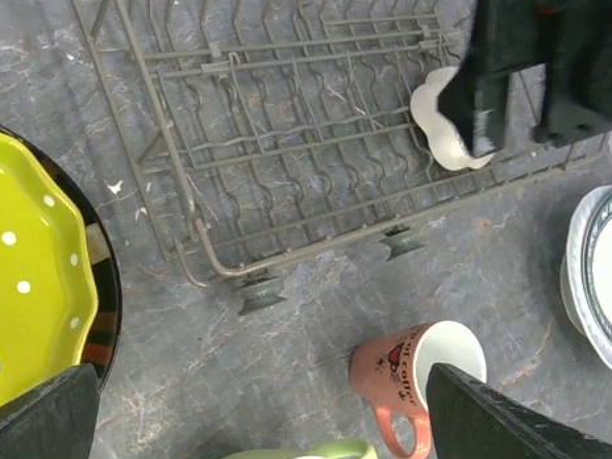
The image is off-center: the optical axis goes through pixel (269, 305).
vector from the fingertips to the salmon-pink mug, camera axes (x right, y down, z forward), in cm?
(8.7, 1.8, 24.1)

